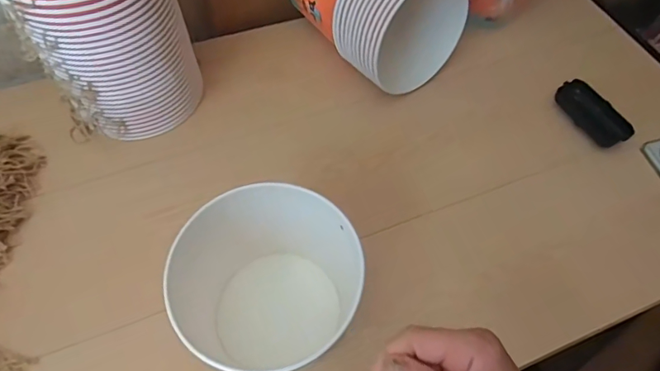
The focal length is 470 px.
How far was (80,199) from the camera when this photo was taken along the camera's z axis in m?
0.592

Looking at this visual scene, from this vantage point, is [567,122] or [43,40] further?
[567,122]

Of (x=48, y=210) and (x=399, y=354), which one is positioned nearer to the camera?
(x=399, y=354)

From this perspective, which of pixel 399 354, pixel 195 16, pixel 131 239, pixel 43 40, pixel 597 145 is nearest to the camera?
pixel 399 354

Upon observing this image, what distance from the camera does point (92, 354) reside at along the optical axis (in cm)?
49.5

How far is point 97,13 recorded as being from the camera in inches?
19.27

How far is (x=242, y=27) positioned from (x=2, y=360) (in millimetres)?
558

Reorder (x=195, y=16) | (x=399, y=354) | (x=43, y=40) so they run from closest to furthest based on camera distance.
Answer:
(x=399, y=354)
(x=43, y=40)
(x=195, y=16)

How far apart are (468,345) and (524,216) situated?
11.95 inches

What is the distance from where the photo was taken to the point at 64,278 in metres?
0.540

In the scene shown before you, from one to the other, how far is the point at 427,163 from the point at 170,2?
365mm

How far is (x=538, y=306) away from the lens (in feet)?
1.718

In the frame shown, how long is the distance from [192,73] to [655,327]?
760 millimetres

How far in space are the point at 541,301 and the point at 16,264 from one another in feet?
1.953

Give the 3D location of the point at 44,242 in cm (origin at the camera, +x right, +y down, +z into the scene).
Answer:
(-33.1, 6.6, 56.1)

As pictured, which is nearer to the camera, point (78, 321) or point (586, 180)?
point (78, 321)

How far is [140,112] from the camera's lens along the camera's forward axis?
1.961 ft

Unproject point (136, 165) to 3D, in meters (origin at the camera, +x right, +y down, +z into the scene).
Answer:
(-0.248, -0.026, 0.615)

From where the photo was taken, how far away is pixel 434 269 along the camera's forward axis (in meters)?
0.536

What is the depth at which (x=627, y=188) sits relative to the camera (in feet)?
1.954

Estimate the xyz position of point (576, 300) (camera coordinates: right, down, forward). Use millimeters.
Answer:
(284, 132, 531)

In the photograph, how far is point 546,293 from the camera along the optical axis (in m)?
0.530

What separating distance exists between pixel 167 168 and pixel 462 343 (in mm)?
444
